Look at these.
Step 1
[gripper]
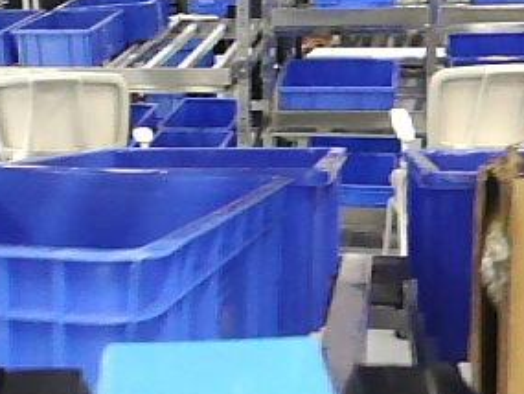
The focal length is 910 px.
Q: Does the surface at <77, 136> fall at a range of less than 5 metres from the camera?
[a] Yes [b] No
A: a
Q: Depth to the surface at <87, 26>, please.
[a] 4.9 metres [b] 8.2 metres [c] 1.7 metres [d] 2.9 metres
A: d
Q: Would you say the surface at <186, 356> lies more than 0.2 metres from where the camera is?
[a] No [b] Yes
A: a
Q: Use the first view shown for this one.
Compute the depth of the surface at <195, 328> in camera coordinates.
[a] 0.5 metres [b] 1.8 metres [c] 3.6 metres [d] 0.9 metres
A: a
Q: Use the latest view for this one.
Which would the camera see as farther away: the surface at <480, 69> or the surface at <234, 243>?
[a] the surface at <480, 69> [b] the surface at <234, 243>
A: a
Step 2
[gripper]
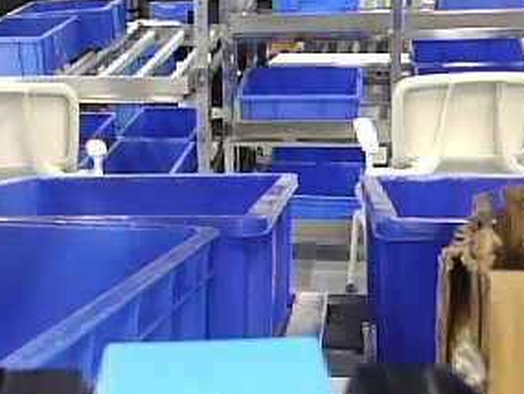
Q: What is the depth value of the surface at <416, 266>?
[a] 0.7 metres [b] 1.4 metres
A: a
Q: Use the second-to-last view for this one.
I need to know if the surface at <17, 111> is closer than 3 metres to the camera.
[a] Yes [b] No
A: a
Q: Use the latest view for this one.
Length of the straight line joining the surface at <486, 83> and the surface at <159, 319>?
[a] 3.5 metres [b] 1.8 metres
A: b
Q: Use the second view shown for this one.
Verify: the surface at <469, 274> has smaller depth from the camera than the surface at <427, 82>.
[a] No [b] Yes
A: b
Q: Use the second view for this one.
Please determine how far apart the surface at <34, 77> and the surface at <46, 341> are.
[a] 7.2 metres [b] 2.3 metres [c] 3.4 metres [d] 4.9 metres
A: b
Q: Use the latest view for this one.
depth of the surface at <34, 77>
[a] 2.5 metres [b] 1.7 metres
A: a
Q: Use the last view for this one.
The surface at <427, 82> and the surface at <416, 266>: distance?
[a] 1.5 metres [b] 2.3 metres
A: a
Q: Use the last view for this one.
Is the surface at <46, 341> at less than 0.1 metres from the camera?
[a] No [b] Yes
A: a
